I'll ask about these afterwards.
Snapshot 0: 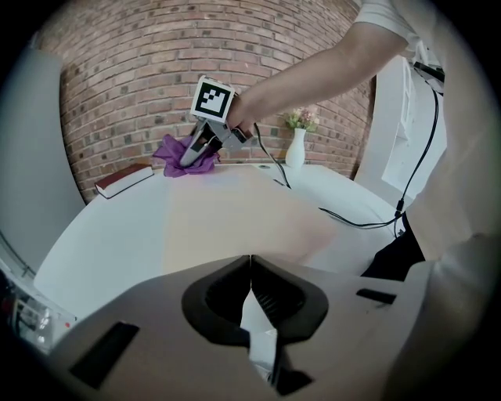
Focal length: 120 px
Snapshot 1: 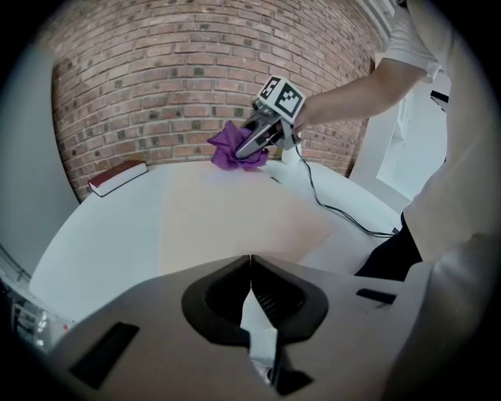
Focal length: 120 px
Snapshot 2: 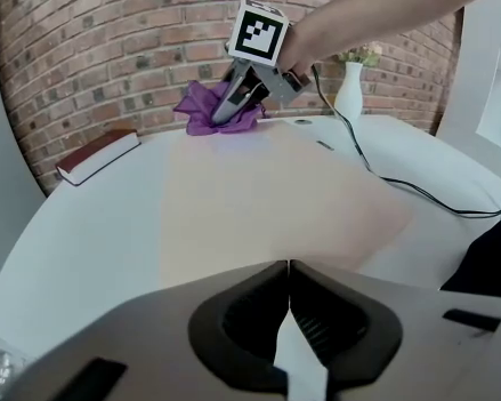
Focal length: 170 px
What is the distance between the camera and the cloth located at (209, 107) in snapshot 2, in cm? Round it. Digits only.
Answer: 27
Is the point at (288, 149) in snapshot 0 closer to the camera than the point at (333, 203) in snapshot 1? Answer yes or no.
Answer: no
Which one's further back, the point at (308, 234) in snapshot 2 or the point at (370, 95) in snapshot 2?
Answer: point at (370, 95) in snapshot 2
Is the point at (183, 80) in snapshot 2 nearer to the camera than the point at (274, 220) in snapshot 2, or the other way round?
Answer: point at (274, 220) in snapshot 2
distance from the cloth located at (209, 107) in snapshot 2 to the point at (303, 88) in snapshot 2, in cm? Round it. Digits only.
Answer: 16
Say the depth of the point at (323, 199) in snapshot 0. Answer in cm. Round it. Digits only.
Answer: 36
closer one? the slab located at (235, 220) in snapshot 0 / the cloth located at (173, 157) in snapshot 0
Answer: slab
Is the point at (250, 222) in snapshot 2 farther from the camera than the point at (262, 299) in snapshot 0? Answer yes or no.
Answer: yes
